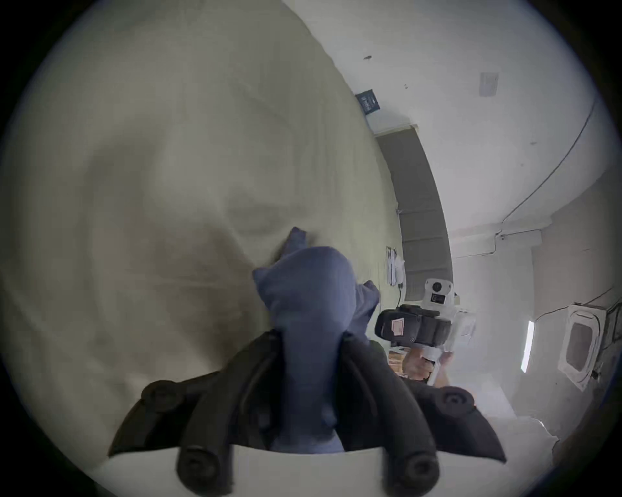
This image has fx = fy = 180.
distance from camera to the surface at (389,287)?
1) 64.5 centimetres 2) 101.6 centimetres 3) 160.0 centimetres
1
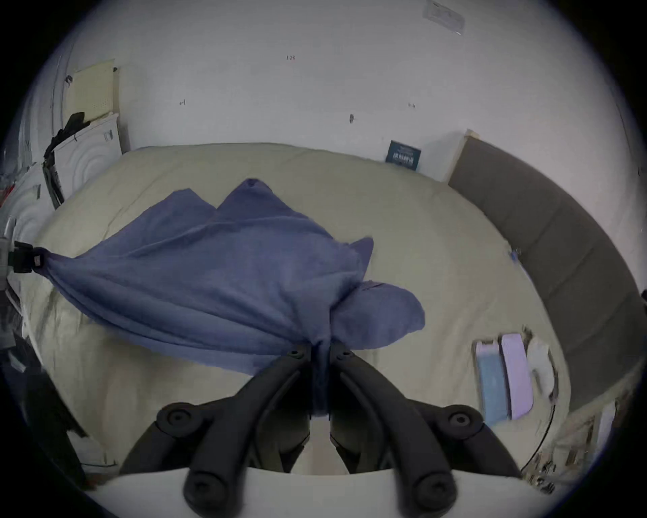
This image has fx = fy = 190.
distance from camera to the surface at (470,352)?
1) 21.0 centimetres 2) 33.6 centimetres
1
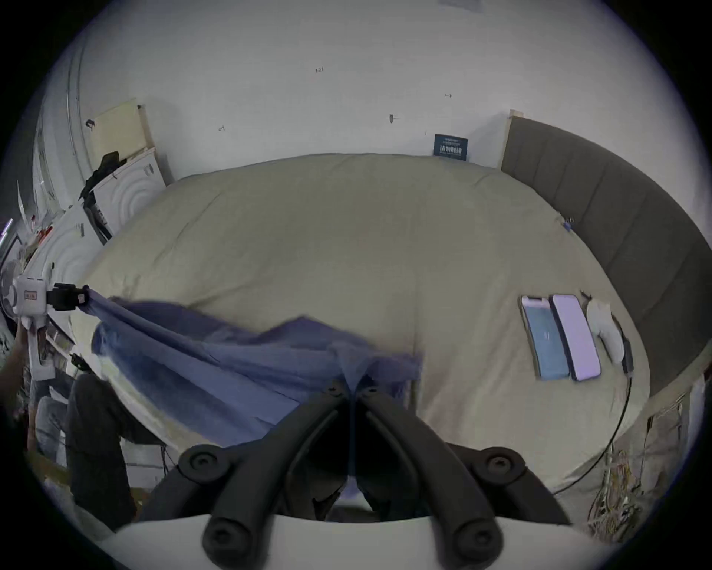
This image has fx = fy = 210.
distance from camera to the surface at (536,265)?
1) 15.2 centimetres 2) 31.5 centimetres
2
